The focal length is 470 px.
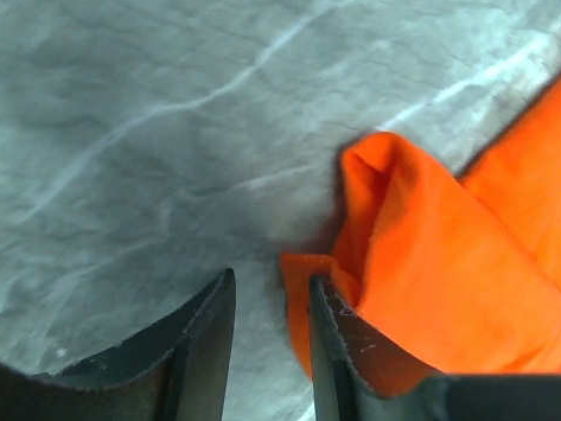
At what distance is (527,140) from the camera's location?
0.585ft

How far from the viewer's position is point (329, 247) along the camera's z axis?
166 mm

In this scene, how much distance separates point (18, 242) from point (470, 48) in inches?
5.94

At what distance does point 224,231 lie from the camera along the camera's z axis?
5.66 inches

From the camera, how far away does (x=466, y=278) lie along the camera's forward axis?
0.180 meters

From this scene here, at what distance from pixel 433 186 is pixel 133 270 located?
0.100 meters

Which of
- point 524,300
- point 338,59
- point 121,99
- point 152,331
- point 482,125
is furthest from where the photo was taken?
point 524,300

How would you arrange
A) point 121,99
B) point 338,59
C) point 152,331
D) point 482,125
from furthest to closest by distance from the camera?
point 482,125
point 338,59
point 121,99
point 152,331

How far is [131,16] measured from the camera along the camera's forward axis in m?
0.108

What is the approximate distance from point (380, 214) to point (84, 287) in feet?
0.306

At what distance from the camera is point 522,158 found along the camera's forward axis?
18.1 cm

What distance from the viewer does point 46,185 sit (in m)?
0.115

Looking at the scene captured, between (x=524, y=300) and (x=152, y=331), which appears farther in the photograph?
(x=524, y=300)

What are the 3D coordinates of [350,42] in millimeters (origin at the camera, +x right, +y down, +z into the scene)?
(20, -49, 136)

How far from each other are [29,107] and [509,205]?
172 millimetres

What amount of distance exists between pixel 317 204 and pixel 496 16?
0.088 meters

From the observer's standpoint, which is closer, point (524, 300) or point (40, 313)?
point (40, 313)

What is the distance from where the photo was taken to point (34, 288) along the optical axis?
0.124m

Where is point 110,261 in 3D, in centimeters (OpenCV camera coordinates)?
(-4.8, 1.4, 13.1)

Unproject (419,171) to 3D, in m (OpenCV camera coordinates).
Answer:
(0.045, -0.013, 0.152)

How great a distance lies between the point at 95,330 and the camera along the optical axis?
0.137 m

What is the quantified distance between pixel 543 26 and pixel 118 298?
0.175 m

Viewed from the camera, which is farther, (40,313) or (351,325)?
(40,313)
